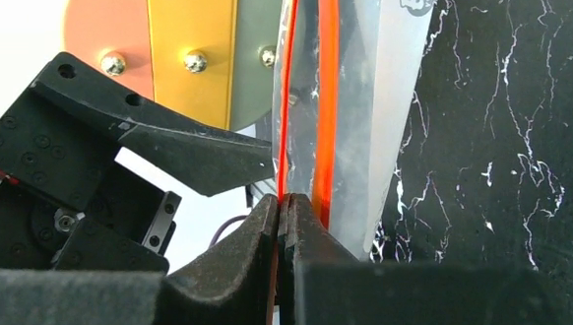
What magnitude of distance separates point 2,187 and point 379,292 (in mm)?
204

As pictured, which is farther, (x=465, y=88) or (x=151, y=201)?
(x=465, y=88)

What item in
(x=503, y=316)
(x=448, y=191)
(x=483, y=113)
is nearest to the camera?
(x=503, y=316)

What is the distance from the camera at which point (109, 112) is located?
0.198 metres

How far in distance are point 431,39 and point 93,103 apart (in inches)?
8.83

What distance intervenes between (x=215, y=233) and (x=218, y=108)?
16.38 inches

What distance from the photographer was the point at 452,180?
29.8cm

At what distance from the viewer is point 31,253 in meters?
0.190

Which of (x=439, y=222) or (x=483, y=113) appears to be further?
(x=439, y=222)

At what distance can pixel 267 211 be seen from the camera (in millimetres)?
122

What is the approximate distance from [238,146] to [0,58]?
59.7 centimetres

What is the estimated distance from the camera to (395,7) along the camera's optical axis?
129mm

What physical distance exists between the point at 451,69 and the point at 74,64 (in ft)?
0.745

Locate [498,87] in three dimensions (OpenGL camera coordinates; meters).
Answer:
(0.127, 0.045, -0.249)

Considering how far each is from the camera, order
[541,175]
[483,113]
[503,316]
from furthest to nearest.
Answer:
[483,113] > [541,175] > [503,316]

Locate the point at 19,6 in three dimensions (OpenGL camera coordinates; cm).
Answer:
(-37.8, 22.1, -61.0)

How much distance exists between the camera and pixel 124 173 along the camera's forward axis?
23.0 cm

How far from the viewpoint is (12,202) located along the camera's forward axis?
19.1cm

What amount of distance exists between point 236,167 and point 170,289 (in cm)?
16.4

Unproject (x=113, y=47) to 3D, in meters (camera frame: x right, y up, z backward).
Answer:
(-0.157, 0.104, -0.391)

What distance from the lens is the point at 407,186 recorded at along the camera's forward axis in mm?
352

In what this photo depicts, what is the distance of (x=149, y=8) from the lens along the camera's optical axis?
37.4cm
